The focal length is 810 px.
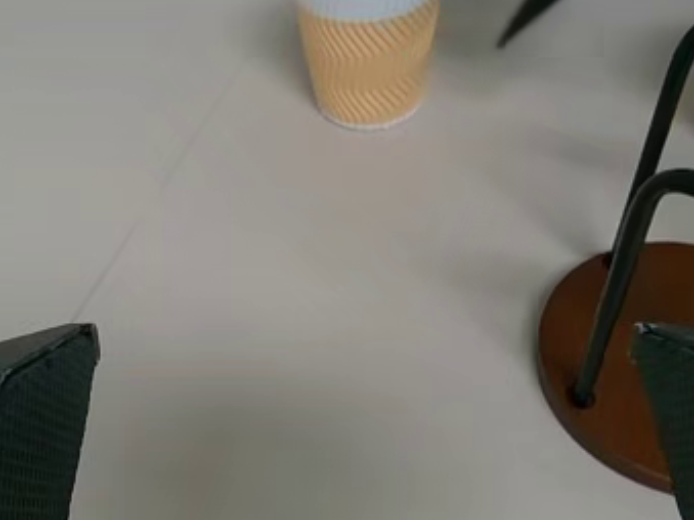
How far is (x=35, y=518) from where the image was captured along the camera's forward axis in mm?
78

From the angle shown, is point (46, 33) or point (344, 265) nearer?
point (344, 265)

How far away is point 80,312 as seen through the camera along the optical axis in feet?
1.095

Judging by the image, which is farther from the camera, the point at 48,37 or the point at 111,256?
the point at 48,37

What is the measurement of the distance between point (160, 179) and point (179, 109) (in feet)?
0.159

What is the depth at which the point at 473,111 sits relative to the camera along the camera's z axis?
0.394 meters

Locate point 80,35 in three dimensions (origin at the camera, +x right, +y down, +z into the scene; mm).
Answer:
(-153, -129, 456)

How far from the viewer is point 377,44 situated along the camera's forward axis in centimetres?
34.9

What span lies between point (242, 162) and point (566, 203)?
14.7cm

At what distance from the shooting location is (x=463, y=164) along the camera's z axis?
37.3 centimetres

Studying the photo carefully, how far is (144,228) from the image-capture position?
36.1 cm

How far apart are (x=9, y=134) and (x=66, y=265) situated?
10.2cm

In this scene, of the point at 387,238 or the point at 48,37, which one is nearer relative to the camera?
the point at 387,238

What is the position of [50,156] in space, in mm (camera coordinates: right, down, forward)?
(-149, -52, 396)

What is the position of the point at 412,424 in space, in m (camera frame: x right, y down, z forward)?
(0.023, 0.059, 0.292)

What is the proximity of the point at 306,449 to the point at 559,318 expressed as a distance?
0.107m

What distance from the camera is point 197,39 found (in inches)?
17.53

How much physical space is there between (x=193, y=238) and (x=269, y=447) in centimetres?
11.1

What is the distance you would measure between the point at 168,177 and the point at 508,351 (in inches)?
7.02

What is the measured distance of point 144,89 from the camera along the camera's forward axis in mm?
423

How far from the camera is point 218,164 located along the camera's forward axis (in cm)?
38.4
